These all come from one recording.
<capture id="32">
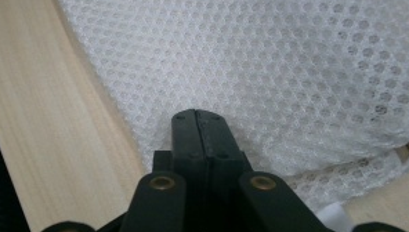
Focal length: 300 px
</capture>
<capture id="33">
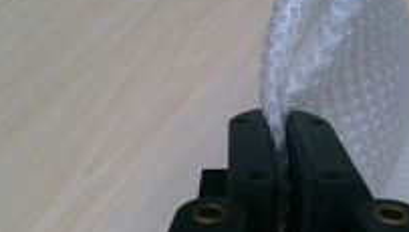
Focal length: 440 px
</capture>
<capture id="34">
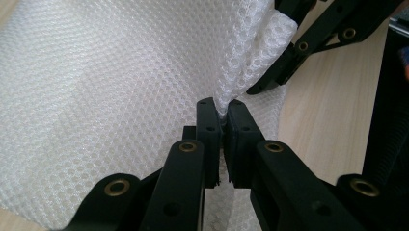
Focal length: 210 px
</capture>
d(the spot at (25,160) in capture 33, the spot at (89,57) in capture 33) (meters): 0.077
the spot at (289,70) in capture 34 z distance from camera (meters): 0.131
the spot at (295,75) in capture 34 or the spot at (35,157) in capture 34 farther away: spot at (295,75) in capture 34
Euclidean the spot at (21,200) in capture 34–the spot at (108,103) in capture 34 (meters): 0.070
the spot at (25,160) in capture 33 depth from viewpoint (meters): 0.272
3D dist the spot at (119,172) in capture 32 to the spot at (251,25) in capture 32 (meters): 0.074
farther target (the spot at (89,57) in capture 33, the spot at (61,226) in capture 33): spot at (89,57) in capture 33
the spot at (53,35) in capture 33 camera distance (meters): 0.313
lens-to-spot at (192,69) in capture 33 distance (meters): 0.275
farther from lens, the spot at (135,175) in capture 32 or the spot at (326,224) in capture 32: spot at (135,175) in capture 32
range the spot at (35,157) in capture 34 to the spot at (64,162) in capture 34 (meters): 0.019
